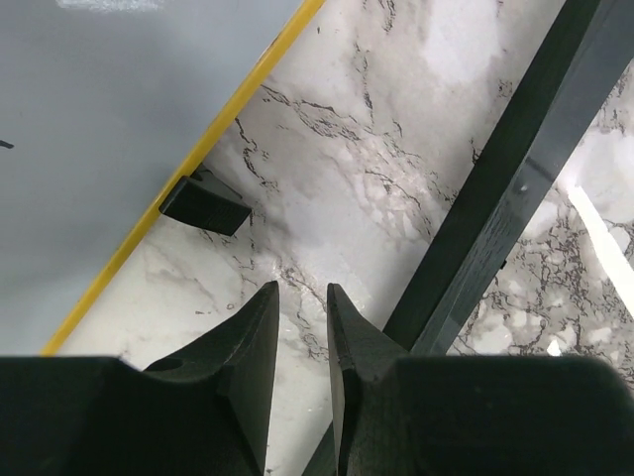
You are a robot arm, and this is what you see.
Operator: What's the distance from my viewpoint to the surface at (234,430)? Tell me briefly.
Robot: About 7.5 centimetres.
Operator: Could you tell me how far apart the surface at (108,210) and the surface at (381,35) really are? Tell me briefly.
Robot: Close to 11.1 centimetres.
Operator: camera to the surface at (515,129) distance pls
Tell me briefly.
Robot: About 14.9 centimetres from the camera.
